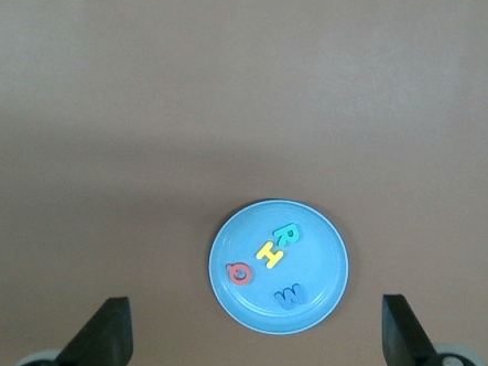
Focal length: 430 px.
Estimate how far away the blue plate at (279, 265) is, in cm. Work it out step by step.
Actual size ≈ 19.6 cm
Edge pixels: (209, 267), (347, 267)
Apparent size = 347 - 209 = 138 px
Depth = focal length × actual size / apparent size = 430 × 19.6 / 138 = 61.1 cm
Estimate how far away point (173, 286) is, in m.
0.63
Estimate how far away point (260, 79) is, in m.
0.60
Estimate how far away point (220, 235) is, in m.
0.60
